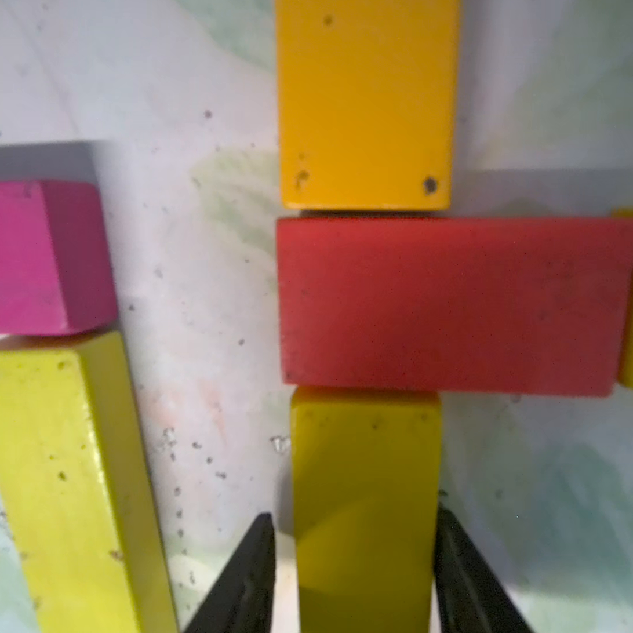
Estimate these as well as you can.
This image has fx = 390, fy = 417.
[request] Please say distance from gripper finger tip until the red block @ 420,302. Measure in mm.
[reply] About 58 millimetres.
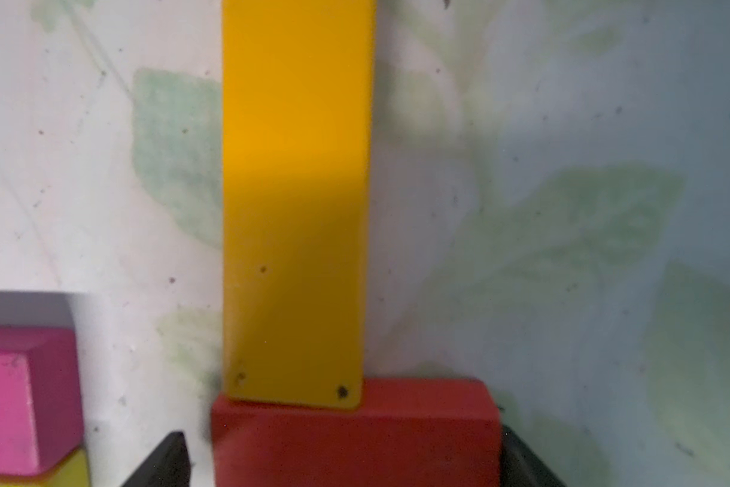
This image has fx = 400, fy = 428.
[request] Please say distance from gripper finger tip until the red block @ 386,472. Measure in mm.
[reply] About 14 millimetres.
